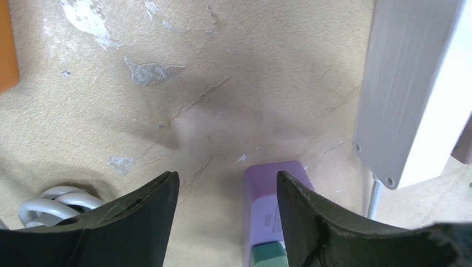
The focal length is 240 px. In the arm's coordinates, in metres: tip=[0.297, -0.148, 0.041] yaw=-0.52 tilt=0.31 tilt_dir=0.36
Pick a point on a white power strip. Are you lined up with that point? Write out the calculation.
White power strip: at (401, 83)
Spot straight below the gripper: (220, 149)
Error right in the image ~ 0.094 m
Error up in the image ~ 0.057 m
Image right, in the arm's axes = (cos(yaw), sin(yaw)) = (cos(-0.52), sin(-0.52)) = (0.868, -0.497)
Image up, in the arm's axes = (-sin(yaw), cos(yaw)) = (0.497, 0.868)
Move = error right * image right + error up * image up = 0.094 * (0.868, -0.497) + 0.057 * (0.497, 0.868) = (0.110, 0.003) m
Goal = tip + move = (0.297, -0.148) + (0.110, 0.003) = (0.407, -0.145) m
Distance to move = sqrt(0.110**2 + 0.003**2) = 0.110 m
Lined up (within 0.02 m)? 0.110 >= 0.02, so no
